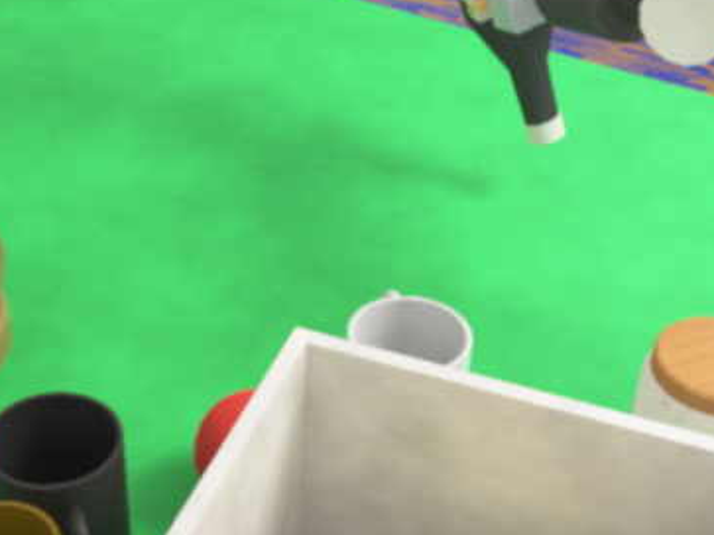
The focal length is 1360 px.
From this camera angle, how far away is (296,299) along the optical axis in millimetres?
1047

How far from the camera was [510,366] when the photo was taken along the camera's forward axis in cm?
99.6

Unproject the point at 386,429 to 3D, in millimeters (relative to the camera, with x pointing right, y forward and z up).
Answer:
(16, 757, -90)

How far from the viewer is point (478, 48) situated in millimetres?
1393

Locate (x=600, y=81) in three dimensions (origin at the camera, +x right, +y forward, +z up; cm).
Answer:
(23.5, 134.8, 18.0)

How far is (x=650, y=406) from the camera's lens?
0.828 m

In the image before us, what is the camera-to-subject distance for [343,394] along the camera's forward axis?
753 millimetres

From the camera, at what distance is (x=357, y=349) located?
73.8 centimetres

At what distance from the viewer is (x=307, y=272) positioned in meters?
1.076

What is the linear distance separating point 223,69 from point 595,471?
0.727m

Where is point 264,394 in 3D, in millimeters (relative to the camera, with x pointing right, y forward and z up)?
(-48, 705, -66)

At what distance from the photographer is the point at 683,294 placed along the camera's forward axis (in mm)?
1078

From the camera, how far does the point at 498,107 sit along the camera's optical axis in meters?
1.299
